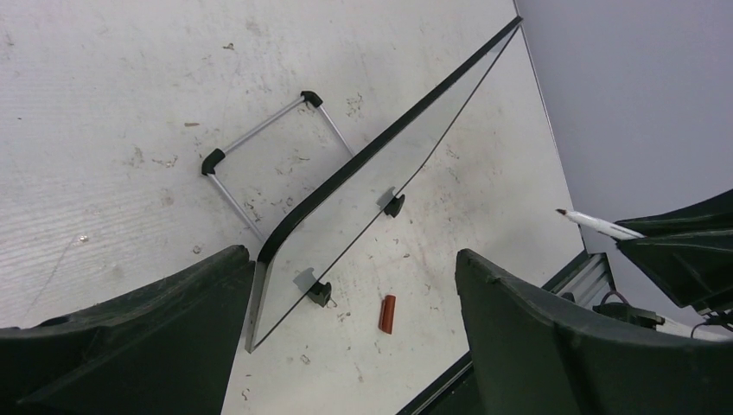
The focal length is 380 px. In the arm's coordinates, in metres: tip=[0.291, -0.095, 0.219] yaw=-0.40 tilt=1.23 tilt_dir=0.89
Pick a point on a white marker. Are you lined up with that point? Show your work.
White marker: at (615, 231)
Going straight down, the gripper lands at: (200, 279)
Error right in the picture ≈ 0.229 m
Error up in the picture ≈ 0.037 m
Picture right, in the arm's axes = (cos(yaw), sin(yaw)) = (cos(-0.40), sin(-0.40)) = (0.921, -0.389)
Picture up, in the arm's axes = (-sin(yaw), cos(yaw)) = (0.389, 0.921)
Move = error right * picture right + error up * picture up = 0.229 * (0.921, -0.389) + 0.037 * (0.389, 0.921) = (0.225, -0.055) m
New position = tip + move = (0.291, -0.095) + (0.225, -0.055) = (0.516, -0.150) m
Distance to move = sqrt(0.225^2 + (-0.055)^2) = 0.232 m
Lined up (within 0.02 m)? 0.232 >= 0.02, so no
